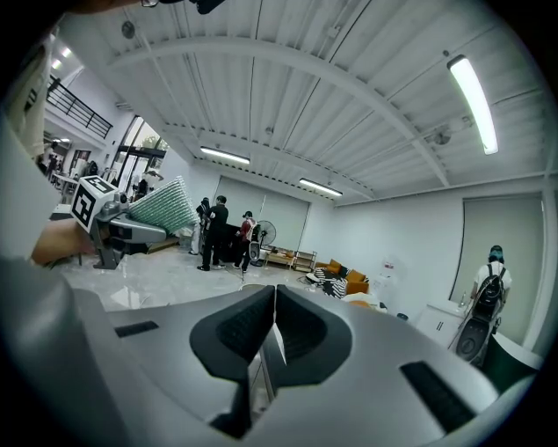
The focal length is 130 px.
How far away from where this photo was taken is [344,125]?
58.36 inches

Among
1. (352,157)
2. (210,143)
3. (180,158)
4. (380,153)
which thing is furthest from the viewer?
(180,158)

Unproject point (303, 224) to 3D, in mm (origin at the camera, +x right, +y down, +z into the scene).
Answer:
(907, 49, 4845)

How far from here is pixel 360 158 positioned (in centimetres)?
209.3

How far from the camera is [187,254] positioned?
3092 mm

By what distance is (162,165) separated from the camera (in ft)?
12.21

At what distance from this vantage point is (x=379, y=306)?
1.85 meters

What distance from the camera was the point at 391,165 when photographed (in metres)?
1.89

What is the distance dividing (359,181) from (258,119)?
2.68 m

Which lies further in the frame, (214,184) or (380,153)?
(214,184)

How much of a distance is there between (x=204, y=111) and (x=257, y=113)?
3.238ft

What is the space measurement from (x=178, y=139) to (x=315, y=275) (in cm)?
546.9

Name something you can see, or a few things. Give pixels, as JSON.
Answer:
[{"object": "scrubber", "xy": [163, 206]}]

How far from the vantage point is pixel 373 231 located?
3083 mm

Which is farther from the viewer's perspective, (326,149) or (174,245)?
(174,245)

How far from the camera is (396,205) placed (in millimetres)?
2541

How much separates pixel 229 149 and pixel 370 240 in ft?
14.22

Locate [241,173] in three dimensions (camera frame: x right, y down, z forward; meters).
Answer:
(-1.306, -1.713, 4.333)
